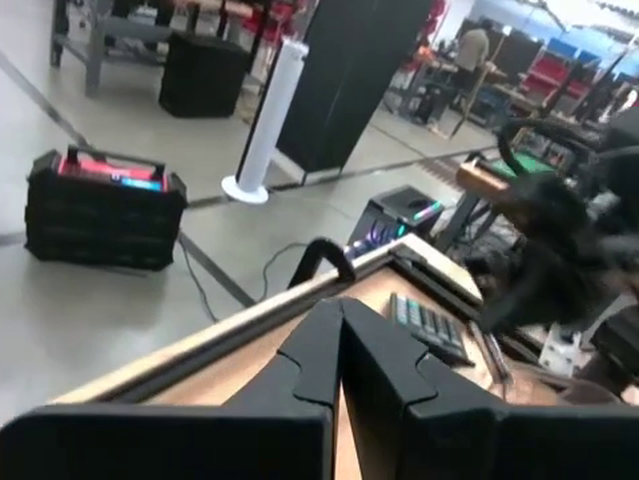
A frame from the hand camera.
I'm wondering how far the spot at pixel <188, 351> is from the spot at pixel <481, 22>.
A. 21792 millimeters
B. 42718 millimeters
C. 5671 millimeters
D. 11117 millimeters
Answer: C
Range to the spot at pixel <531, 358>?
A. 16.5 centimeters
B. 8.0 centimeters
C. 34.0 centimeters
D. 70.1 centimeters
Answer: D
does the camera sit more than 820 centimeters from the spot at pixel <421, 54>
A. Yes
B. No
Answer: B
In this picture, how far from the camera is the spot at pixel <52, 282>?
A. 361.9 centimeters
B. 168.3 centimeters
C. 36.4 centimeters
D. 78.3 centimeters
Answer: B
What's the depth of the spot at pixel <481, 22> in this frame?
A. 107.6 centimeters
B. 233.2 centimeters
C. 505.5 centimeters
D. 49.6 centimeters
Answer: C
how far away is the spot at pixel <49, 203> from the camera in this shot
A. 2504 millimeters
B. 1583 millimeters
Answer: B
